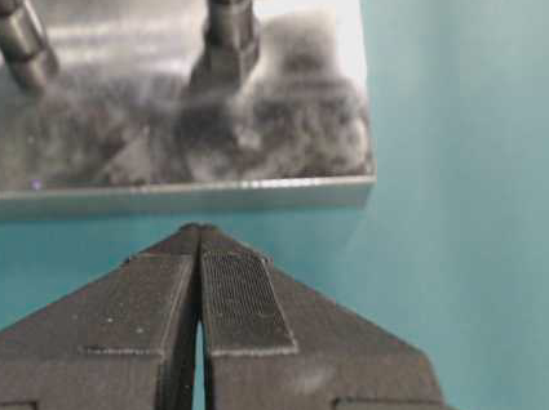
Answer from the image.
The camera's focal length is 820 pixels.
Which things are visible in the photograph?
The photograph shows a dark two-fingered gripper, a shiny metal plate with two metal fittings on it, and a blue-green surface.
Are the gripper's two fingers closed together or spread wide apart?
Nearly closed together
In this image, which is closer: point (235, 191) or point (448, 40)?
It's point (235, 191).
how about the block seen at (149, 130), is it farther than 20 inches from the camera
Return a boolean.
False
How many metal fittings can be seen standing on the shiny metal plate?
Two
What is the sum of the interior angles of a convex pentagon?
The interior angles of a convex pentagon sum to 540 degrees.
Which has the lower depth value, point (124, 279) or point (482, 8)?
Point (124, 279) sits closer.
